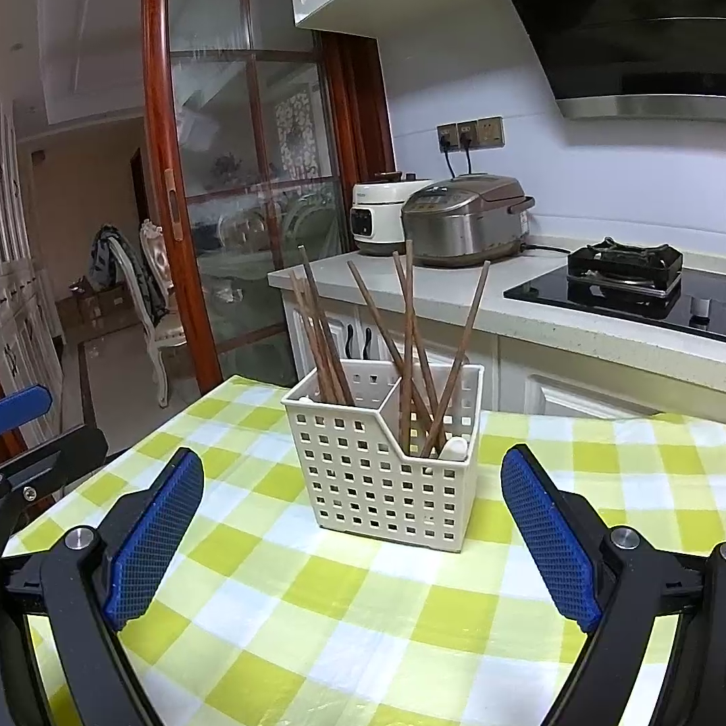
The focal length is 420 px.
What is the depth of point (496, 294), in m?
0.728
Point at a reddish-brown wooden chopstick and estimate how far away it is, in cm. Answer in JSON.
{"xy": [456, 370], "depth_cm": 33.8}
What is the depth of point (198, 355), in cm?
127.9
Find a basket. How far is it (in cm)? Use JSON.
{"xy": [374, 489], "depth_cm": 32.9}
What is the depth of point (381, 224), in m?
1.182
